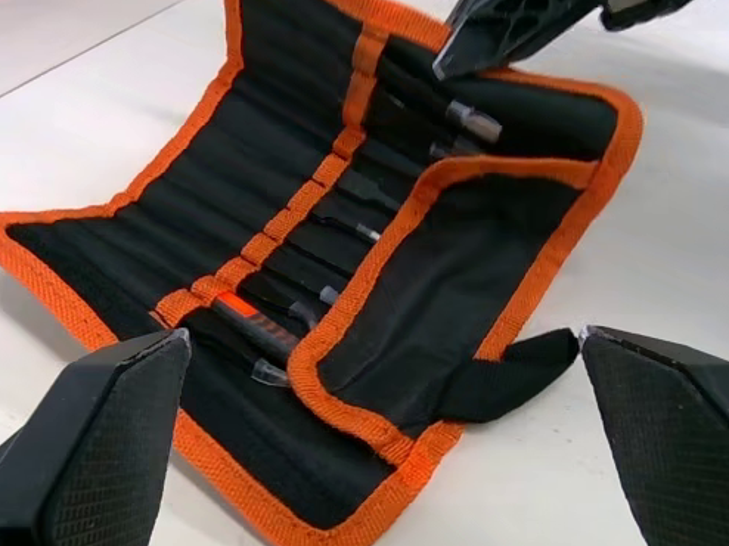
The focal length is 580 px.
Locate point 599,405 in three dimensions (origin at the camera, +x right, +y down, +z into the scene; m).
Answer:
(0.040, 0.023, 0.100)

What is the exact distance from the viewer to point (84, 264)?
198 mm

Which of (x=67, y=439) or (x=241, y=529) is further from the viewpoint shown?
(x=241, y=529)

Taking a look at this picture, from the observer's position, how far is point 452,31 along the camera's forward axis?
20.1 centimetres

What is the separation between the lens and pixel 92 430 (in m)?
0.06

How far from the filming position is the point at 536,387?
0.597 feet

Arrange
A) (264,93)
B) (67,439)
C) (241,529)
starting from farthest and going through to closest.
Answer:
(264,93) → (241,529) → (67,439)

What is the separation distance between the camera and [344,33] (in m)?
0.22

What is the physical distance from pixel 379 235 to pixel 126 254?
0.10 meters

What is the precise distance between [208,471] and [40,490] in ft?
0.35

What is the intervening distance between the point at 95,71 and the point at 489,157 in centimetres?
21.5

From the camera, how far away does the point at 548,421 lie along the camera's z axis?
0.561ft

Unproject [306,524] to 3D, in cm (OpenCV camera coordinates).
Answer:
(-1.5, 6.6, 14.9)

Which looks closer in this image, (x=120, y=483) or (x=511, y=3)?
(x=120, y=483)

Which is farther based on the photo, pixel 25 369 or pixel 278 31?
pixel 278 31

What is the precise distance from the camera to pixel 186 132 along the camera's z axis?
0.845 ft

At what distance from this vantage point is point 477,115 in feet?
0.70

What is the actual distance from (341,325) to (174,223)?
0.08 meters

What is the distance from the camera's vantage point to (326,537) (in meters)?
0.15

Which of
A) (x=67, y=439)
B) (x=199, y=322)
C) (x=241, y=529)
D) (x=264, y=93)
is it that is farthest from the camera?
(x=264, y=93)

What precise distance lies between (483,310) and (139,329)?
0.379ft

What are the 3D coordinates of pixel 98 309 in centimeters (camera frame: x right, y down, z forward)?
(-8.8, 1.2, 18.6)

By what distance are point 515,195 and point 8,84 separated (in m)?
0.26
